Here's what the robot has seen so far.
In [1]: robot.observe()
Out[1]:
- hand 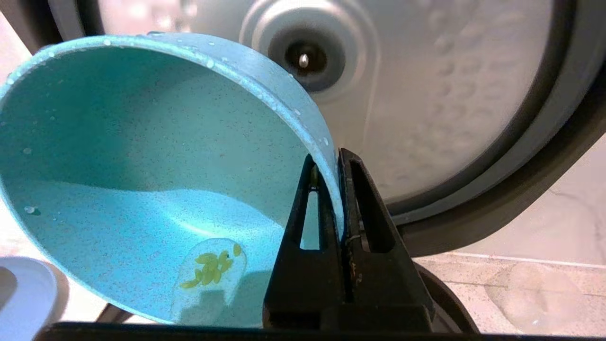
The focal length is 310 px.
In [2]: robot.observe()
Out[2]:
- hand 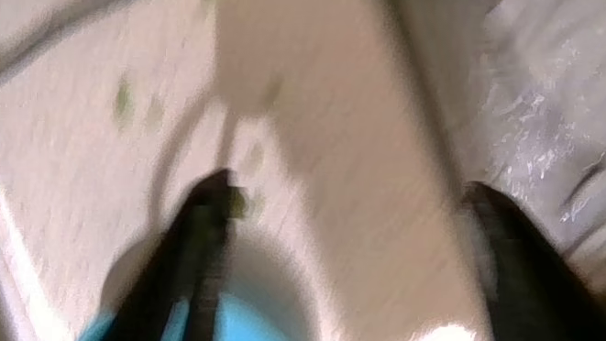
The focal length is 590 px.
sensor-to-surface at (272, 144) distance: 27.1 centimeters.
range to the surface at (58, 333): 29.7 centimeters.
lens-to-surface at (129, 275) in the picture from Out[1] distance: 15.0 centimeters.
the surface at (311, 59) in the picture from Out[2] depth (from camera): 26.6 centimeters.
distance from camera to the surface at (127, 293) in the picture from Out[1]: 14.5 centimeters.
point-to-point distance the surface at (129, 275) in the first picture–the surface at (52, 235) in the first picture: 3.8 centimeters.
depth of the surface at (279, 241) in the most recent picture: 27.5 centimeters.
